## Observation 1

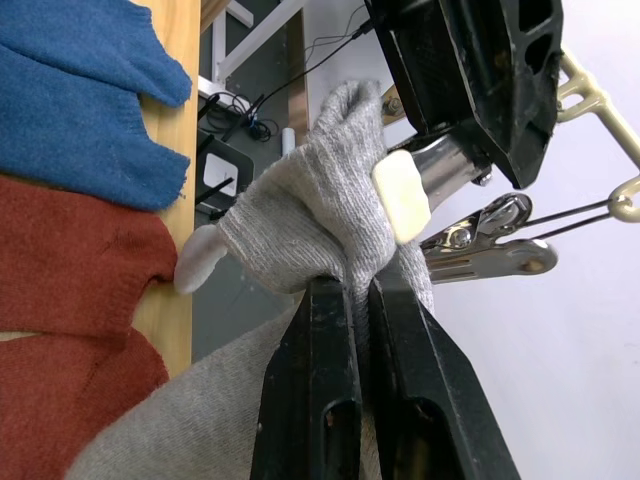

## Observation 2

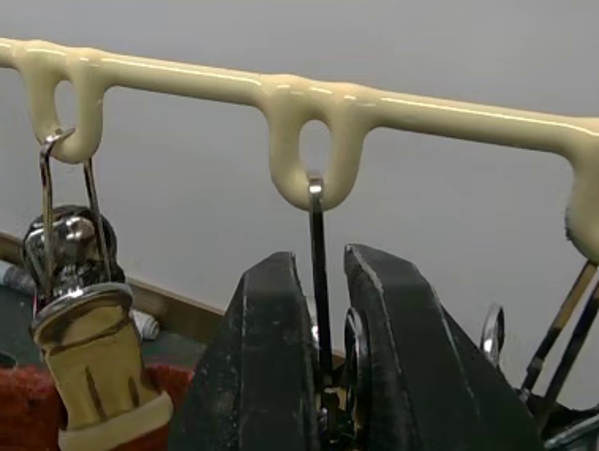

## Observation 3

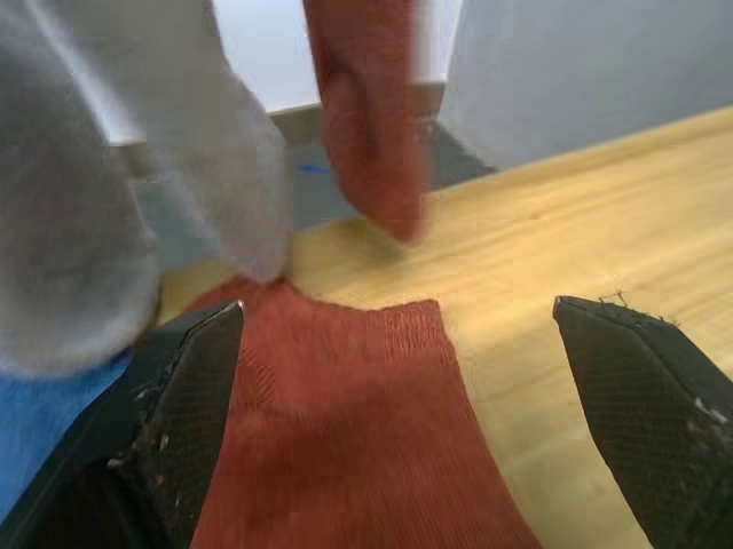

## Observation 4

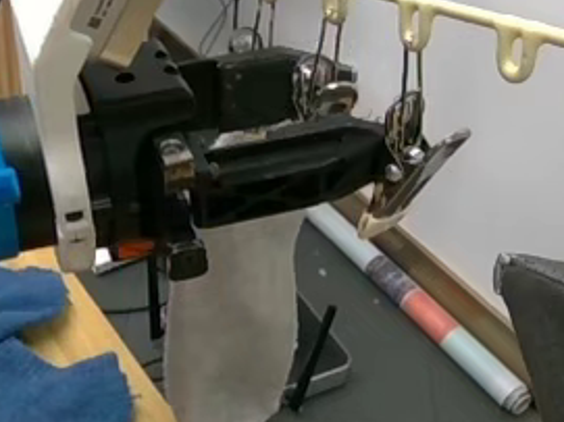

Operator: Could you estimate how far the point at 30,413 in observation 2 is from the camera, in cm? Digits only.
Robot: 12.3
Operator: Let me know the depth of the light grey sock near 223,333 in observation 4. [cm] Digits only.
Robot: 35.4
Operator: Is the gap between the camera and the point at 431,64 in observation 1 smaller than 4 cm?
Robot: Nope
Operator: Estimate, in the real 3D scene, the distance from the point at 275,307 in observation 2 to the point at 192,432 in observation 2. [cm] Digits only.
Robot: 1.9
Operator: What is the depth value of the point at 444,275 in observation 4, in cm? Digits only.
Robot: 131.6
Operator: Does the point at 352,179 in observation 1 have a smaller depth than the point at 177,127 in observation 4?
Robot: Yep
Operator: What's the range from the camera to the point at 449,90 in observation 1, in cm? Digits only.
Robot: 10.3
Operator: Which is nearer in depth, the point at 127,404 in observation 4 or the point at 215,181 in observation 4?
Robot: point at 215,181 in observation 4
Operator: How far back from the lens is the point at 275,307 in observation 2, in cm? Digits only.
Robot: 7.9
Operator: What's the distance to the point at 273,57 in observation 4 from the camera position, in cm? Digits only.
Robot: 28.4
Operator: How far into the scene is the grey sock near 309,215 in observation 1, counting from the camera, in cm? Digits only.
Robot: 9.5
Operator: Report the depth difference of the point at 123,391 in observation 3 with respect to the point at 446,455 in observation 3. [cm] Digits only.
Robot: -6.6
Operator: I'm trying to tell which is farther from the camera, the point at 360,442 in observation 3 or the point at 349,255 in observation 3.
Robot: point at 349,255 in observation 3
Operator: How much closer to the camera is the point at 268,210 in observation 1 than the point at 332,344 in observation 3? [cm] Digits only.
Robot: 5.1
